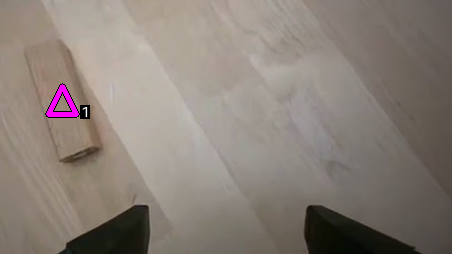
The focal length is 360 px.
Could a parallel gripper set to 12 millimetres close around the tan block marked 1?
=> no
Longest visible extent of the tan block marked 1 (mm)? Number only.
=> 80
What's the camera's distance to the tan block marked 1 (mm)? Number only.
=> 220
